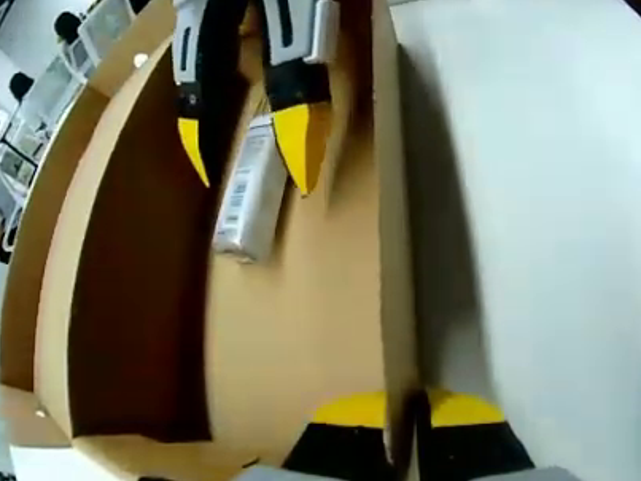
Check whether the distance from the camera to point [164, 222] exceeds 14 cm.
yes
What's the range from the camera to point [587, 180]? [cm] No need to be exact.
14
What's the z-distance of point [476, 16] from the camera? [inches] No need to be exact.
9
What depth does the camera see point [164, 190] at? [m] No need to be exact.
0.22
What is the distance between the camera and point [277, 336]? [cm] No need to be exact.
19
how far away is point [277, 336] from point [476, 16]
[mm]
297
